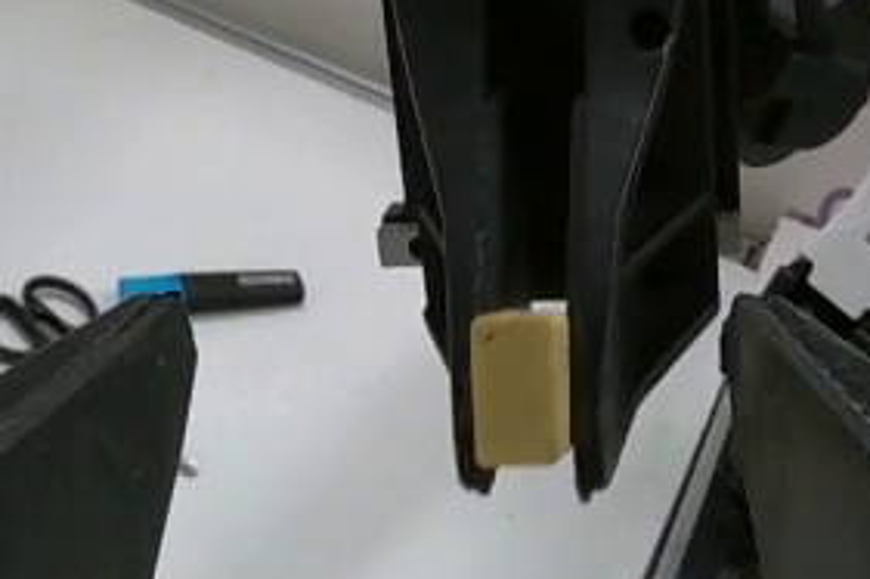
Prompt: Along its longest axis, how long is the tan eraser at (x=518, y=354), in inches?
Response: 0.9 inches.

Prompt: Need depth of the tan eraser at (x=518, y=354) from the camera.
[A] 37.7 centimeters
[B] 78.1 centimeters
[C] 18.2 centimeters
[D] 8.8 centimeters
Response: [C] 18.2 centimeters

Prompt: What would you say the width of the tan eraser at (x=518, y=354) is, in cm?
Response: 1.4 centimeters.

